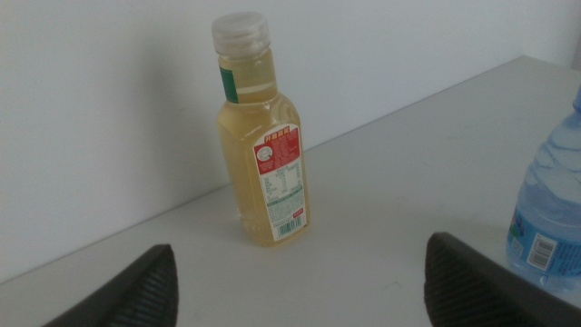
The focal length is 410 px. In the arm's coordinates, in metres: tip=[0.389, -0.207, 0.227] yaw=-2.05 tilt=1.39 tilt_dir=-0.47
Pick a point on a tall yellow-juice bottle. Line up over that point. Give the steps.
Tall yellow-juice bottle: at (263, 144)
Spot straight below the gripper: below the image
Error right in the image ≈ -0.030 m
Error up in the image ≈ 0.192 m
Image right, in the arm's axes = (cos(yaw), sin(yaw)) = (cos(-2.05), sin(-2.05)) = (-0.461, -0.887)
Image up, in the arm's axes = (-sin(yaw), cos(yaw)) = (0.887, -0.461)
Move = error right × image right + error up × image up = -0.030 × (-0.461, -0.887) + 0.192 × (0.887, -0.461) = (0.184, -0.062) m
Goal = tip + move = (0.389, -0.207) + (0.184, -0.062) = (0.573, -0.269) m
Length of the move = √(0.184² + (-0.062)²) = 0.194 m
Lined up before the move (within 0.02 m)? 0.194 ≥ 0.02, so no
